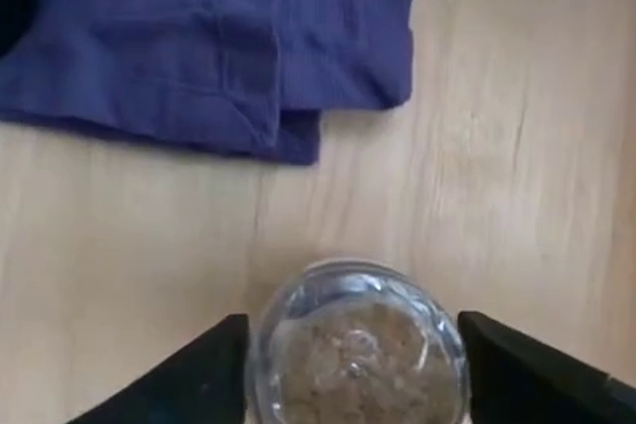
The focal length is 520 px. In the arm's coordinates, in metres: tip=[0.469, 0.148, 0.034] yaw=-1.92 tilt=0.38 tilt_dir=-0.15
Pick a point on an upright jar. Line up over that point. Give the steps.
Upright jar: pixel (354, 373)
Going straight down, the gripper lands at: (352, 339)
Offset right in the image ≈ 0.000 m
Offset up in the image ≈ -0.003 m
Image right, in the arm's axes = (cos(yaw), sin(yaw)) = (cos(-1.92), sin(-1.92)) = (-0.342, -0.940)
Image up, in the arm's axes = (-sin(yaw), cos(yaw)) = (0.940, -0.342)
Move = offset right × image right + offset up × image up = 0.000 × (-0.342, -0.940) + (-0.003) × (0.940, -0.342) = (-0.003, 0.001) m
Goal = tip + move = (0.469, 0.148) + (-0.003, 0.001) = (0.466, 0.149) m
Distance to move = √((-0.003)² + 0.001²) = 0.003 m
Already lined up (within 0.02 m)? 0.003 < 0.02, so yes
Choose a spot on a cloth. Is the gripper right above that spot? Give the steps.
Cloth: pixel (143, 40)
Going straight down, the gripper lands at: (352, 339)
Offset right in the image ≈ -0.051 m
Offset up in the image ≈ 0.071 m
Image right, in the arm's axes = (cos(yaw), sin(yaw)) = (cos(-1.92), sin(-1.92)) = (-0.342, -0.940)
Image up, in the arm's axes = (-sin(yaw), cos(yaw)) = (0.940, -0.342)
Move = offset right × image right + offset up × image up = -0.051 × (-0.342, -0.940) + 0.071 × (0.940, -0.342) = (0.084, 0.024) m
Goal = tip + move = (0.469, 0.148) + (0.084, 0.024) = (0.553, 0.172) m
Distance to move = √(0.084² + 0.024²) = 0.087 m
Lined up (within 0.02 m)? 0.087 ≥ 0.02, so no
